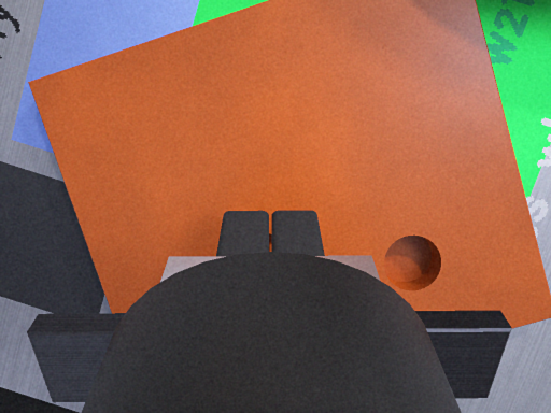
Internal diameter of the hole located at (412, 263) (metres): 0.020 meters
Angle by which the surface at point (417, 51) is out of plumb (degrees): 90 deg
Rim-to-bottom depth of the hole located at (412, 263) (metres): 0.011 meters
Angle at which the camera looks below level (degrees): 83 deg
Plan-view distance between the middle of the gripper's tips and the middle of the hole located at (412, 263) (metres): 0.051 meters
